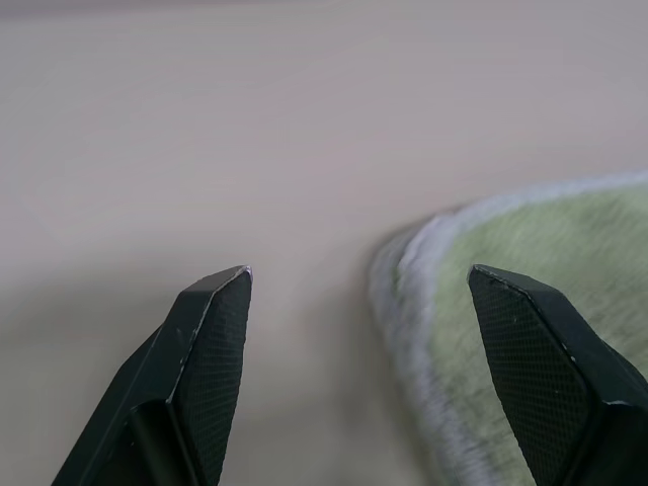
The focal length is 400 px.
Of the spot at x=399, y=257 and the spot at x=312, y=349, nearest the camera position is the spot at x=312, y=349.
The distance from the camera to the spot at x=324, y=386 is 11.9 cm.
In camera coordinates, the spot at x=571, y=432 has a depth of 6.2 cm.
The distance from the camera to the spot at x=583, y=389 comes out to 6.0 cm.
